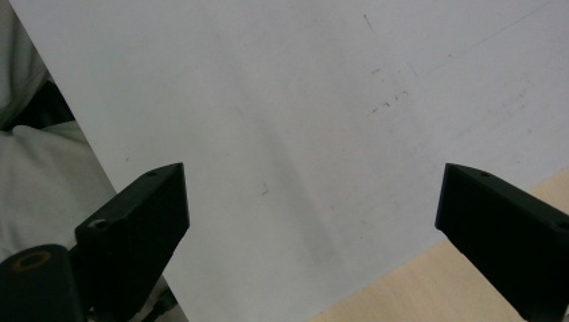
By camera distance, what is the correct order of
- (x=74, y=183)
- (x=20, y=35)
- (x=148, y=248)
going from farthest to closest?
(x=20, y=35)
(x=74, y=183)
(x=148, y=248)

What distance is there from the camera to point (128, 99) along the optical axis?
0.739 feet

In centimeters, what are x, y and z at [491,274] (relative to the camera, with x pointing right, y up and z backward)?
(5.6, -3.1, -7.8)

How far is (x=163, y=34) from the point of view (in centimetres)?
22.7

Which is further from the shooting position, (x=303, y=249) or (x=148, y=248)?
(x=303, y=249)

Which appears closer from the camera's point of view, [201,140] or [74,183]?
[201,140]

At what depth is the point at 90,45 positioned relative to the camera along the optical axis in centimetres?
22.5

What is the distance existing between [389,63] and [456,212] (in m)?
0.17

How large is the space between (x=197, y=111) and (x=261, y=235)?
10.8cm

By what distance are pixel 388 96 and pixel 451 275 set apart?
0.16 metres

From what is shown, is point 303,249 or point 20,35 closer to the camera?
point 303,249

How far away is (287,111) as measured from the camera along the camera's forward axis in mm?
229

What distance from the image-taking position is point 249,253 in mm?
226

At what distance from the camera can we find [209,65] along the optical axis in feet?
0.74

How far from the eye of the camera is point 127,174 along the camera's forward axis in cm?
22.4

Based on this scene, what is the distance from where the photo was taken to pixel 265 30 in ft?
0.75

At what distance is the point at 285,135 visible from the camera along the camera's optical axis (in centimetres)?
22.8

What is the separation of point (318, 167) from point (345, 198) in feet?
0.10

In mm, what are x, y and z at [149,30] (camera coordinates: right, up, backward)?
(-105, 102, -226)

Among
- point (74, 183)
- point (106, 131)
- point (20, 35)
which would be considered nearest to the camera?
point (106, 131)

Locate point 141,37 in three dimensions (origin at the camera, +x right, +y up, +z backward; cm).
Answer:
(-11.1, 9.7, -22.6)

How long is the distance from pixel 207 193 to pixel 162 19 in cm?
14.0

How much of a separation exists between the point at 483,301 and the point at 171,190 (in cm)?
28.6
